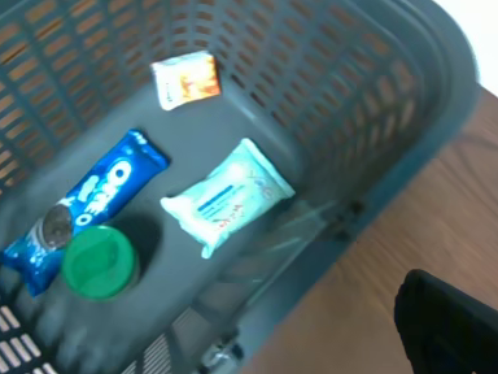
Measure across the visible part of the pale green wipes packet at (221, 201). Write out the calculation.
Physical size ≈ 12.8 cm
Edge pixels: (184, 229), (271, 164)
Apparent size = sqrt((271 - 184)^2 + (229 - 164)^2) = 109 px
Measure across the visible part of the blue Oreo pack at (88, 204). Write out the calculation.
Physical size ≈ 19.5 cm
Edge pixels: (20, 273), (150, 144)
Apparent size = sqrt((150 - 20)^2 + (273 - 144)^2) = 183 px
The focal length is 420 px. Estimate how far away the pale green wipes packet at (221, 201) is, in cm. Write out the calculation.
Depth = focal length * physical size / apparent size = 420 * 12.8 / 109 = 49.3 cm
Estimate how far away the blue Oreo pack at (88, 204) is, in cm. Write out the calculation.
Depth = focal length * physical size / apparent size = 420 * 19.5 / 183 = 44.8 cm
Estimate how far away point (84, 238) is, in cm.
39.1
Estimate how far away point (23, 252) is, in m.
0.439
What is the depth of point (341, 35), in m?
0.354
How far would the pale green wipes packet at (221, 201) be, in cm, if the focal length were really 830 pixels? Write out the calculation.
Depth = focal length * physical size / apparent size = 830 * 12.8 / 109 = 97.5 cm
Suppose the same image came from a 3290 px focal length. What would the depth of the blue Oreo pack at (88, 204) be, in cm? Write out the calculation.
Depth = focal length * physical size / apparent size = 3290 * 19.5 / 183 = 350.6 cm
